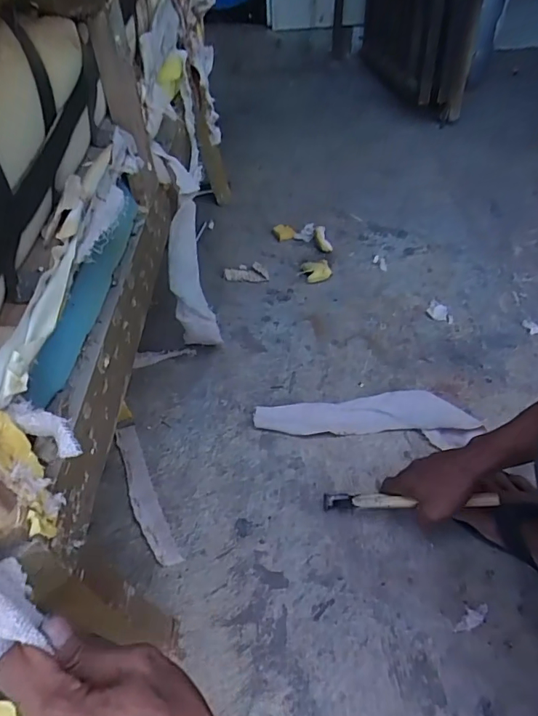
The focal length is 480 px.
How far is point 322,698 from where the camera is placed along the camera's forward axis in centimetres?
52.3

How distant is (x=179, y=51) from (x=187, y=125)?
0.101m

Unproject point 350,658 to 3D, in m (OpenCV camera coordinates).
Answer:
(0.094, 0.347, 0.548)

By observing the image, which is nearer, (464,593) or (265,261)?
(464,593)

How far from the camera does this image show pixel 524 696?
0.515 m

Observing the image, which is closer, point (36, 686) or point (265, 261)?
point (36, 686)

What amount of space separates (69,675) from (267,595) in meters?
0.395

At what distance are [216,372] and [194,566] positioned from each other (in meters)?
0.335

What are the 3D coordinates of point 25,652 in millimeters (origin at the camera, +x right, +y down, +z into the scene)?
(-128, 155, 250)

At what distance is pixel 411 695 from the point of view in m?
0.523

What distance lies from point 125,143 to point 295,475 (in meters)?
0.487

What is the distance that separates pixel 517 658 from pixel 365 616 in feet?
0.559

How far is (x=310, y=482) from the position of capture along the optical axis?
27.29 inches

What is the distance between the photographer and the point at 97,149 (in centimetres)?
44.3

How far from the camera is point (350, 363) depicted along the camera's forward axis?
0.857m

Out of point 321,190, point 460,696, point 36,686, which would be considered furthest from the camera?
point 321,190

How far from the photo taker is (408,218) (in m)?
1.196

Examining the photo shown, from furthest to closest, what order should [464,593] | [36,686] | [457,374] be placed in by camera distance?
[457,374], [464,593], [36,686]

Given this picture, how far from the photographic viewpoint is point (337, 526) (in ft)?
2.133

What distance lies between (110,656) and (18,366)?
16.6 centimetres

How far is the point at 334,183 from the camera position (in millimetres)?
1476

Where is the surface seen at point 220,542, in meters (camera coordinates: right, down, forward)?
(-0.066, 0.251, 0.645)

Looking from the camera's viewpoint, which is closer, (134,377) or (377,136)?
(134,377)
